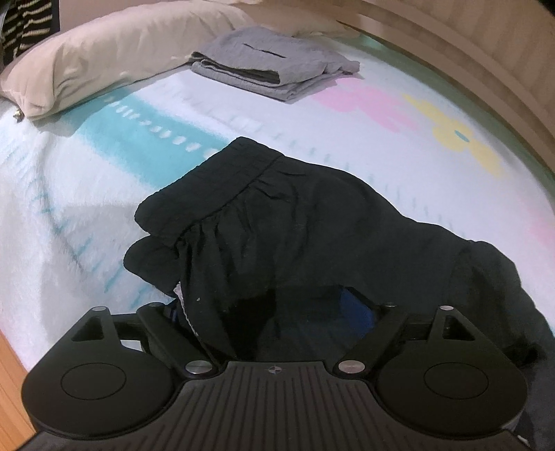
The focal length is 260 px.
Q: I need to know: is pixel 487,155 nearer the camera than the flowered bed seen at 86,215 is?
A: Nope
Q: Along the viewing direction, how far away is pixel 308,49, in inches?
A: 16.3 in
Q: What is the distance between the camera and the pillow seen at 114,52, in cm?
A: 23.2 cm
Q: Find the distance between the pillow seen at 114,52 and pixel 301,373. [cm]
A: 39.8 cm
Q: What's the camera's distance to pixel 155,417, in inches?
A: 1.7 in
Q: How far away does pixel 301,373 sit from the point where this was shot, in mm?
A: 60 mm
